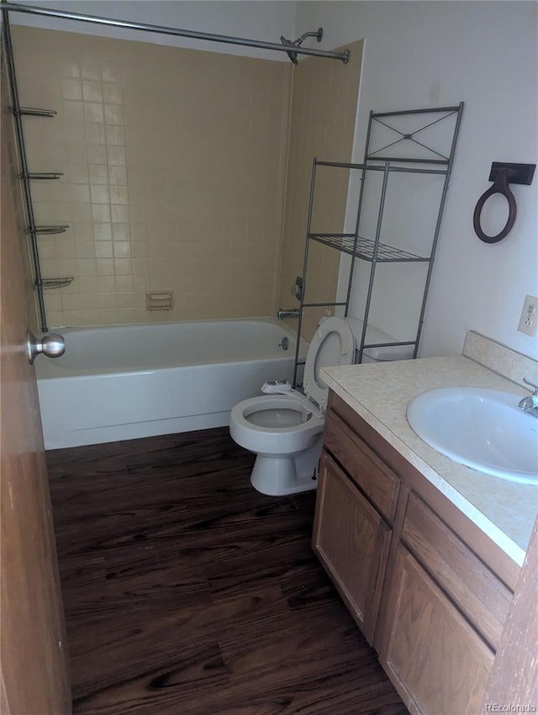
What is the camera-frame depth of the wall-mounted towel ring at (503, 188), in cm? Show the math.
Opposite edges: (516, 162), (484, 243)
Real size across the line of sight ~ 26.3 cm
Size in pixels = sqrt((516 - 484)**2 + (243 - 162)**2) = 87 px
Focal length ~ 500 px
Distance = focal length * real size / size in pixels = 500 * 26.3 / 87 = 151.1 cm
